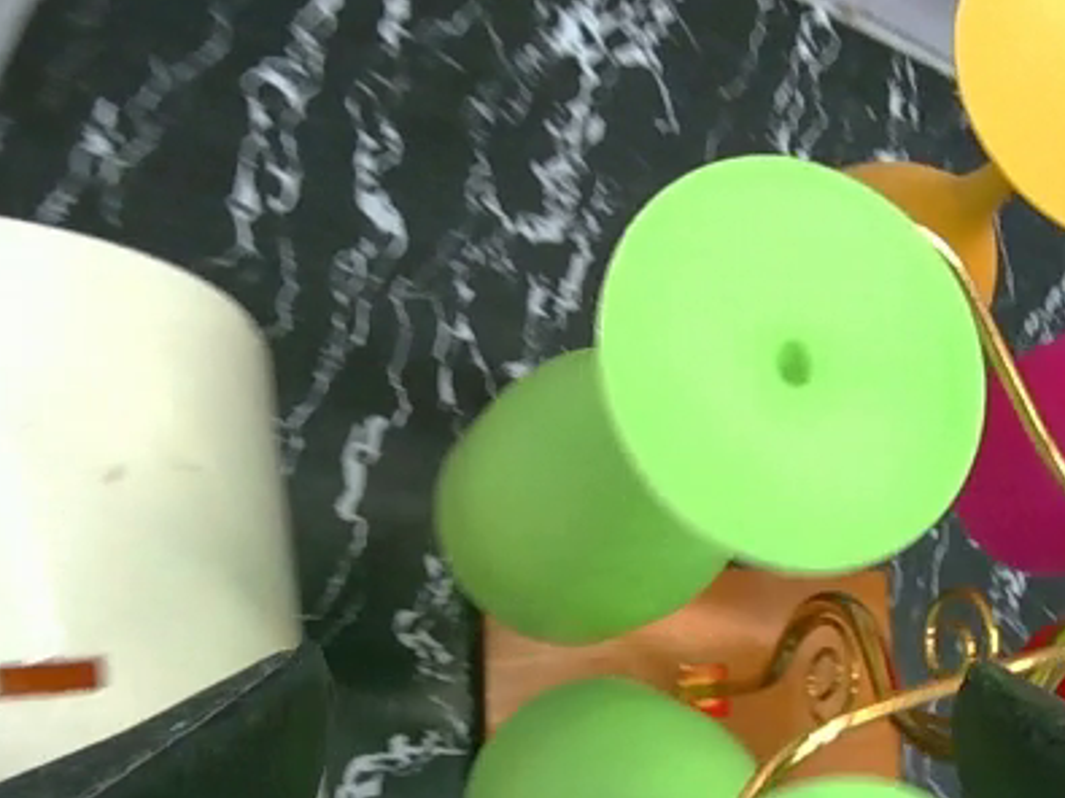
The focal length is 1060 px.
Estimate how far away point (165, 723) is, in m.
0.113
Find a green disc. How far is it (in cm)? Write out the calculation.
Position in the image: (791, 362)
Endpoints: (657, 194), (920, 532)
Apparent size = √((920 - 657)² + (532 - 194)²) = 428 px
Actual size ≈ 7.4 cm
Distance = focal length · actual size / apparent size = 1060 · 7.4 / 428 = 18.3 cm
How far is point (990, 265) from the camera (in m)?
0.287
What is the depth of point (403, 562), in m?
0.490
